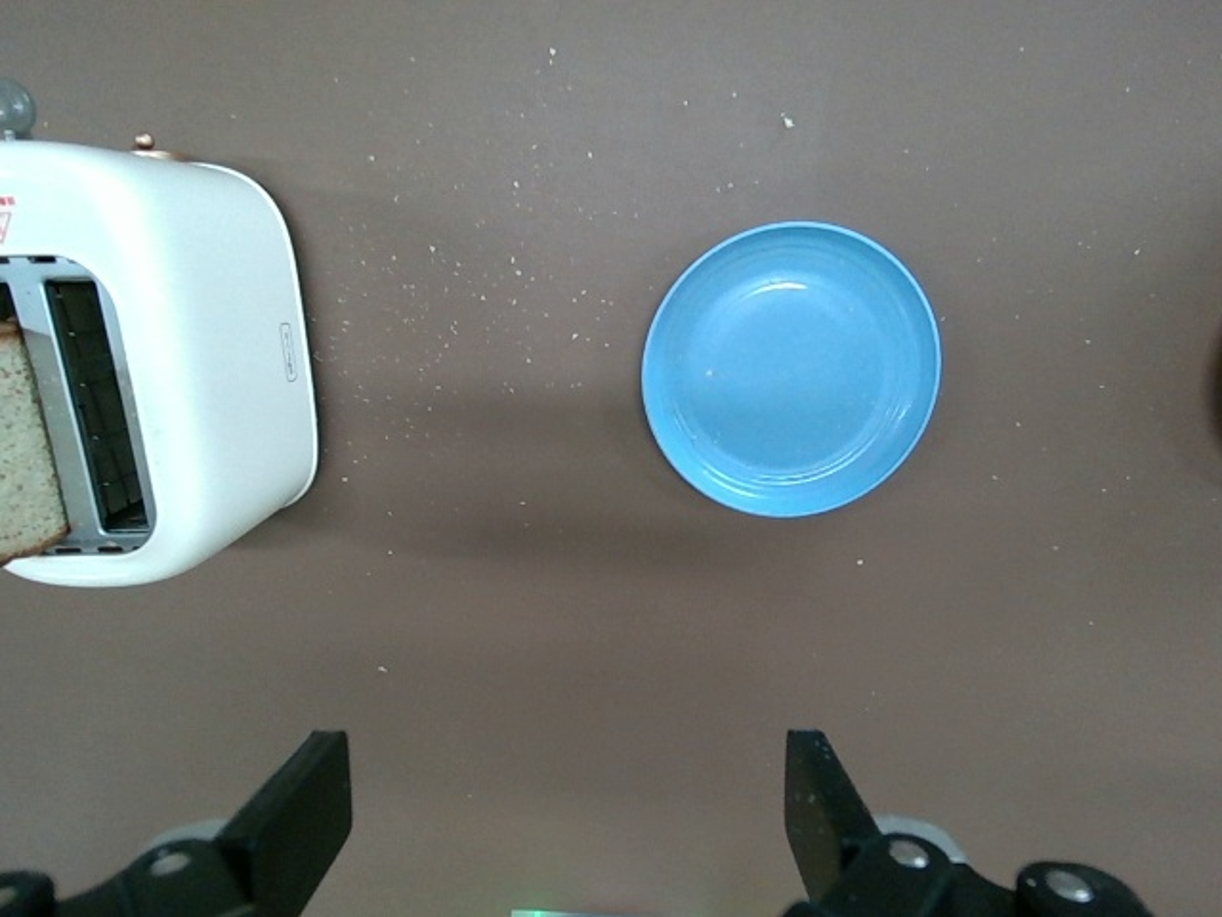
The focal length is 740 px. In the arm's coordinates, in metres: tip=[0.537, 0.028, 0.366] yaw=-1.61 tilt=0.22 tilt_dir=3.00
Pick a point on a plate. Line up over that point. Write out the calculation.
Plate: pixel (791, 367)
Spot straight below the gripper: (614, 392)
Offset right in the picture ≈ 0.121 m
Offset up in the picture ≈ 0.018 m
Picture right, in the arm's axes = (cos(yaw), sin(yaw)) = (cos(-1.61), sin(-1.61)) = (-0.039, -0.999)
Picture up, in the arm's axes = (-sin(yaw), cos(yaw)) = (0.999, -0.039)
Move = offset right * picture right + offset up * picture up = 0.121 * (-0.039, -0.999) + 0.018 * (0.999, -0.039) = (0.013, -0.122) m
New position = tip + move = (0.537, 0.028) + (0.013, -0.122) = (0.550, -0.094) m
Distance to move = sqrt(0.013^2 + (-0.122)^2) = 0.123 m
Already lined up (within 0.02 m)? 0.123 >= 0.02, so no
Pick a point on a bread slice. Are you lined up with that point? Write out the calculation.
Bread slice: pixel (31, 505)
Spot straight below the gripper: (614, 392)
Offset right in the picture ≈ -0.282 m
Offset up in the picture ≈ -0.013 m
Picture right, in the arm's axes = (cos(yaw), sin(yaw)) = (cos(-1.61), sin(-1.61)) = (-0.039, -0.999)
Picture up, in the arm's axes = (-sin(yaw), cos(yaw)) = (0.999, -0.039)
Move = offset right * picture right + offset up * picture up = -0.282 * (-0.039, -0.999) + (-0.013) * (0.999, -0.039) = (-0.002, 0.282) m
New position = tip + move = (0.537, 0.028) + (-0.002, 0.282) = (0.535, 0.310) m
Distance to move = sqrt((-0.002)^2 + 0.282^2) = 0.282 m
Lined up (within 0.02 m)? 0.282 >= 0.02, so no
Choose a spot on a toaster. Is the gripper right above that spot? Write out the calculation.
Toaster: pixel (149, 287)
Spot straight below the gripper: (614, 392)
Offset right in the picture ≈ -0.215 m
Offset up in the picture ≈ 0.088 m
Picture right, in the arm's axes = (cos(yaw), sin(yaw)) = (cos(-1.61), sin(-1.61)) = (-0.039, -0.999)
Picture up, in the arm's axes = (-sin(yaw), cos(yaw)) = (0.999, -0.039)
Move = offset right * picture right + offset up * picture up = -0.215 * (-0.039, -0.999) + 0.088 * (0.999, -0.039) = (0.096, 0.211) m
New position = tip + move = (0.537, 0.028) + (0.096, 0.211) = (0.633, 0.239) m
Distance to move = sqrt(0.096^2 + 0.211^2) = 0.232 m
Lined up (within 0.02 m)? 0.232 >= 0.02, so no
